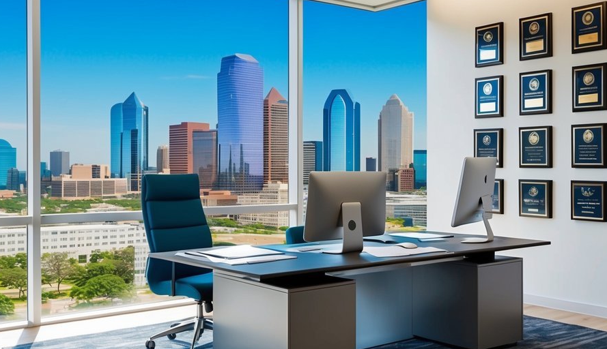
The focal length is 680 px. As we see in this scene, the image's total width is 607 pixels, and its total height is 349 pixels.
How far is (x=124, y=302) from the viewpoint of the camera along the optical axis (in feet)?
19.8

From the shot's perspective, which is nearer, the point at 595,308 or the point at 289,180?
the point at 595,308

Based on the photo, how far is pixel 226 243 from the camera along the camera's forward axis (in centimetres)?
658

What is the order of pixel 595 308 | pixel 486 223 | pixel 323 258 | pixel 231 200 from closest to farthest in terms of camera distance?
1. pixel 323 258
2. pixel 486 223
3. pixel 595 308
4. pixel 231 200

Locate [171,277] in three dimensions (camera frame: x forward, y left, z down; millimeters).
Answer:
(4529, 858, 673)

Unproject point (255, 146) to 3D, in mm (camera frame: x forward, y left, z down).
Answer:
(6924, 488, -287)

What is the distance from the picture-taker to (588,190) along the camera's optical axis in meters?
5.47

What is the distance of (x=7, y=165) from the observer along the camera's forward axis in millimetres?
5400

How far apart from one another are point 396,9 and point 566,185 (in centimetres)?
290

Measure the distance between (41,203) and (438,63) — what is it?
3878 millimetres

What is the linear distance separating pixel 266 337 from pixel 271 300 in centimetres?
21

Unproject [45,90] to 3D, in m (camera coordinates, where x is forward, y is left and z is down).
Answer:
(5.62, 2.10, -0.68)

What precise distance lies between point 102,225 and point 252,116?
6.11 feet

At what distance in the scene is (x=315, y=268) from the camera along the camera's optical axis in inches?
139

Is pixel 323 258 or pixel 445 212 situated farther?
pixel 445 212

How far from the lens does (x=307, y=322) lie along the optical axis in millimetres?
3602

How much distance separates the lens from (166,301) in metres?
6.20

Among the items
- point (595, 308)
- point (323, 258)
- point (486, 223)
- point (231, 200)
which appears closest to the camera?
point (323, 258)

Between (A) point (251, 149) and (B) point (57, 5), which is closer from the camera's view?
(B) point (57, 5)

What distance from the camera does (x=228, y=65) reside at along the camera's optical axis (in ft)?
22.0

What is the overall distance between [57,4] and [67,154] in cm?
125

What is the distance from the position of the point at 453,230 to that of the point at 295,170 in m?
1.70

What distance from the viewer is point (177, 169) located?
251 inches
